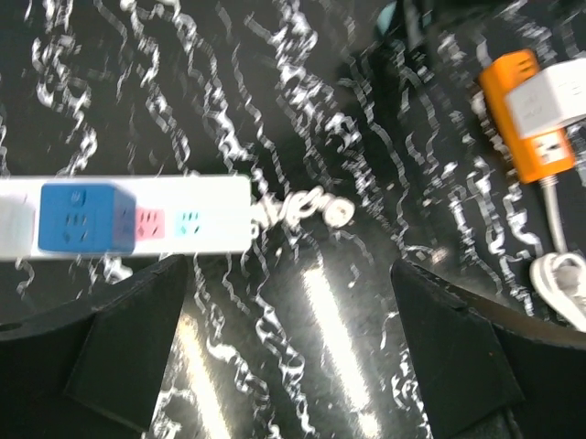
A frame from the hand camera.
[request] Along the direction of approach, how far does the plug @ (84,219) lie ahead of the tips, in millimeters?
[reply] 111 millimeters
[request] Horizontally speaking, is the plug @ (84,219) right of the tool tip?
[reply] no
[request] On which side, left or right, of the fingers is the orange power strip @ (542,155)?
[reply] right
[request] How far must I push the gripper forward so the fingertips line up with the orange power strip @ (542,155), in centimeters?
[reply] 25.7 centimeters
